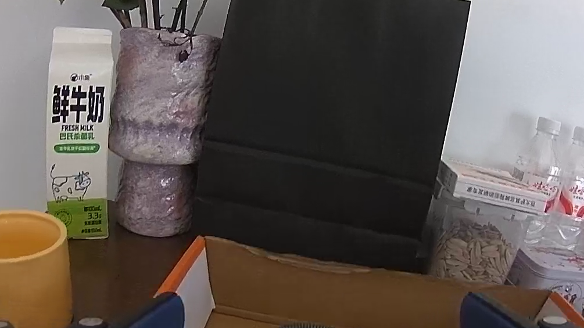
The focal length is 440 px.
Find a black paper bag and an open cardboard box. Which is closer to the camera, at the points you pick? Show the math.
Black paper bag: at (332, 126), depth ≈ 44.7 cm
Open cardboard box: at (326, 283), depth ≈ 35.6 cm
Depths: 35.6 < 44.7
Closer to the camera: open cardboard box
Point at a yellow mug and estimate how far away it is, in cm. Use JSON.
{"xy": [15, 271], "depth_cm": 23.5}
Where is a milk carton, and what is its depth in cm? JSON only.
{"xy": [81, 132], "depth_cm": 40.3}
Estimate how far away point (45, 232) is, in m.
0.30
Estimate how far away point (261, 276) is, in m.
0.35
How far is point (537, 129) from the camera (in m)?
0.52
